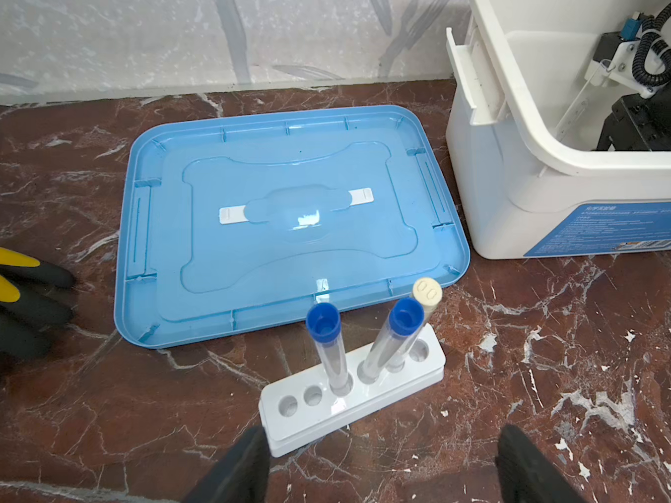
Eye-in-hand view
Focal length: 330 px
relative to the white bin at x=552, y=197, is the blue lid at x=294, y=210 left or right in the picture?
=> left
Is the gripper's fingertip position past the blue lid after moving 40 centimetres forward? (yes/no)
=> Yes
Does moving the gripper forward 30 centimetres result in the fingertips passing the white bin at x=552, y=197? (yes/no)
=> Yes
